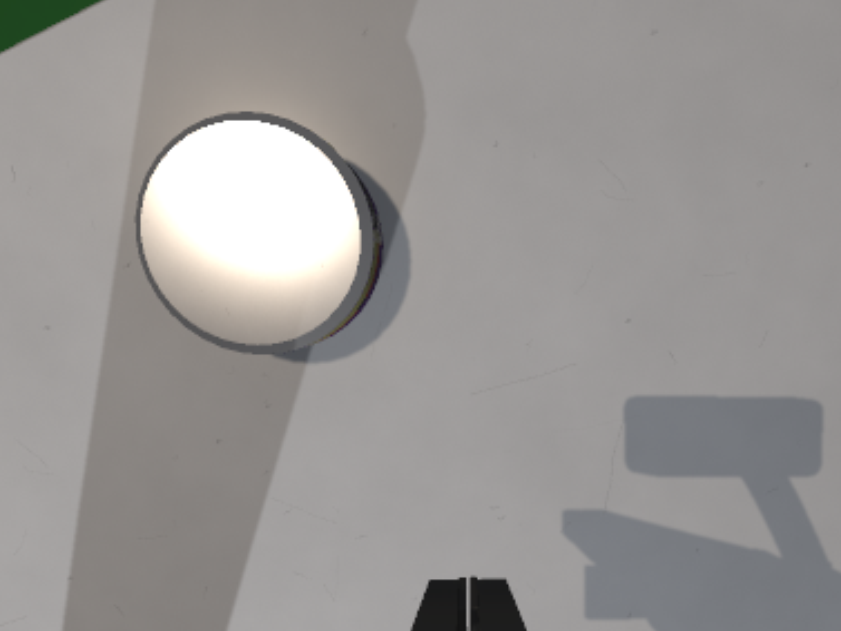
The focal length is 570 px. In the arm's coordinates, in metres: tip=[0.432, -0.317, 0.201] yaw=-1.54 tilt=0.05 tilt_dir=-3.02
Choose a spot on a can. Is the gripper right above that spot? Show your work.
Can: pixel (257, 235)
Going straight down, the gripper lands at: (464, 442)
Error right in the image ≈ -0.072 m
Error up in the image ≈ 0.087 m
Image right, in the arm's axes = (cos(yaw), sin(yaw)) = (cos(-1.54), sin(-1.54)) = (0.031, -1.000)
Image up, in the arm's axes = (-sin(yaw), cos(yaw)) = (1.000, 0.031)
Move = error right × image right + error up × image up = -0.072 × (0.031, -1.000) + 0.087 × (1.000, 0.031) = (0.085, 0.075) m
Target = tip + move = (0.432, -0.317) + (0.085, 0.075) = (0.517, -0.242) m
Distance to move = √(0.085² + 0.075²) = 0.113 m
Lined up (within 0.02 m)? 0.113 ≥ 0.02, so no
